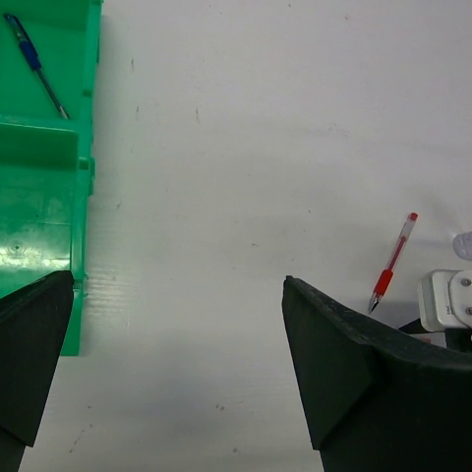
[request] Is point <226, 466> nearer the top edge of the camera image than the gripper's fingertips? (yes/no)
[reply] no
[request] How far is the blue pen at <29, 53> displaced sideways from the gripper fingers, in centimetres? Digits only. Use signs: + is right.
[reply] -15.3
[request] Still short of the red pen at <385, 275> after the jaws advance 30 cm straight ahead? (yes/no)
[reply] no
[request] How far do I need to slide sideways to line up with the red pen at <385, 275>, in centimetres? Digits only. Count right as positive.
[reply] 22.0
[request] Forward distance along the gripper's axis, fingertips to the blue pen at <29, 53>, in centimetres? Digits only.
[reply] 29.3
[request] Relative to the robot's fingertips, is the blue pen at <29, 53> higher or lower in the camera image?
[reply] higher
